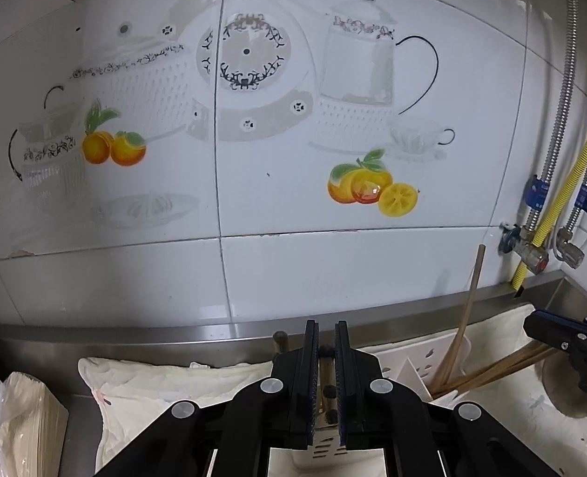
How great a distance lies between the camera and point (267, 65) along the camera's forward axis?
196 millimetres

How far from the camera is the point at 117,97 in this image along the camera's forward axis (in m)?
0.181

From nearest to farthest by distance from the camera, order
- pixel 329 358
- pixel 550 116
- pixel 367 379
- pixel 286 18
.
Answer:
pixel 367 379, pixel 329 358, pixel 286 18, pixel 550 116

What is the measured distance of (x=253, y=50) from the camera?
187mm

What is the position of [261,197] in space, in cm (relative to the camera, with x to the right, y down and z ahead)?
(-2.8, -3.6, 25.0)

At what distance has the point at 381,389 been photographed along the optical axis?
7.4cm

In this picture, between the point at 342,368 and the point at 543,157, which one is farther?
the point at 543,157

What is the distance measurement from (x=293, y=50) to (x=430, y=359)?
32.6cm

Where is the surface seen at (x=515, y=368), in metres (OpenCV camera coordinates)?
(0.206, 0.122, 0.189)

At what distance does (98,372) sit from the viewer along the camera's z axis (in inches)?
9.71

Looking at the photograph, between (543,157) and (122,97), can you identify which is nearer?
(122,97)

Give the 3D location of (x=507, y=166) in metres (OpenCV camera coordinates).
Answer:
(0.261, -0.095, 0.275)

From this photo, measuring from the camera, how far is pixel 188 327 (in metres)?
0.301

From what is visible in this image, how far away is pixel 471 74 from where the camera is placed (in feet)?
0.704

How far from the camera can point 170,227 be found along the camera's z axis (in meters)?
0.247

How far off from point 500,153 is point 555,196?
0.165m

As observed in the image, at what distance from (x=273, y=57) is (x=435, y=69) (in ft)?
0.489

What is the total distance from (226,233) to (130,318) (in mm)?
162

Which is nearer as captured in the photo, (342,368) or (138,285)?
(342,368)

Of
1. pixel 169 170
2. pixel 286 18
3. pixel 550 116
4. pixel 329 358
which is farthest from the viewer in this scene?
pixel 550 116

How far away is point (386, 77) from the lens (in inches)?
8.34

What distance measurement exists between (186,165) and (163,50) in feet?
0.335

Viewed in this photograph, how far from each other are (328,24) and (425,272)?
0.977 ft
